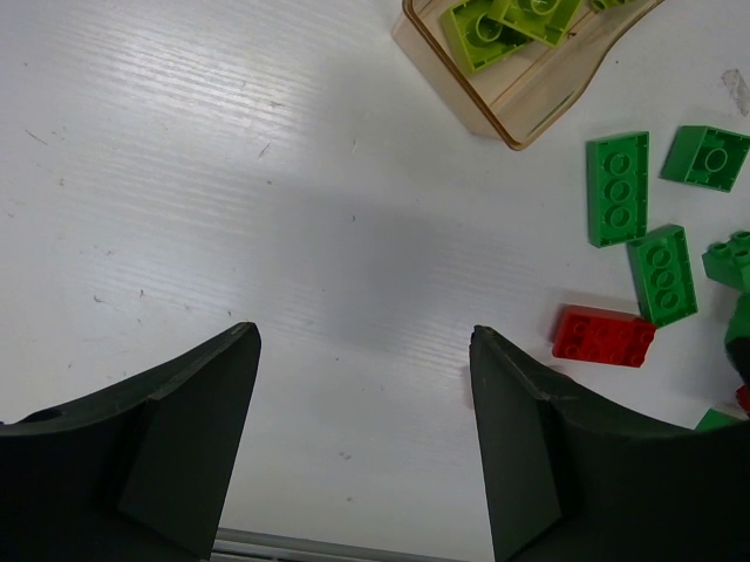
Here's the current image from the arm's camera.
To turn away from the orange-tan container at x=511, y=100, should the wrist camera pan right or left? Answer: left
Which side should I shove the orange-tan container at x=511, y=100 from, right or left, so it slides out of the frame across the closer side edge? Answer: left
